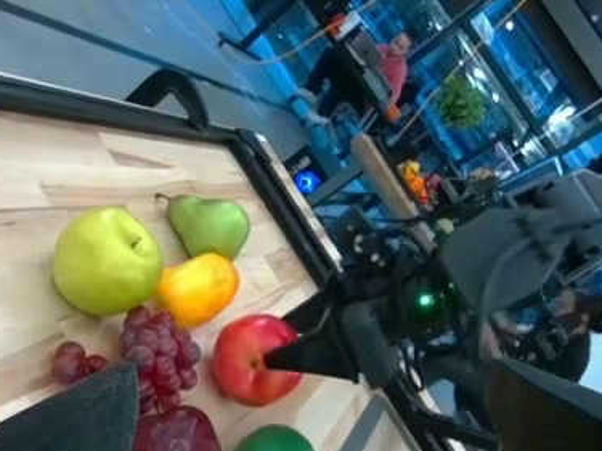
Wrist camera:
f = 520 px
Prompt: Which way should the gripper move sideways to bump into the green apple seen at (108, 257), right or left, from the camera's view?
Response: Left.

Prompt: A card covers exactly one half of the image, right or left. Which half must it be if the green apple is showing?
Response: Right.

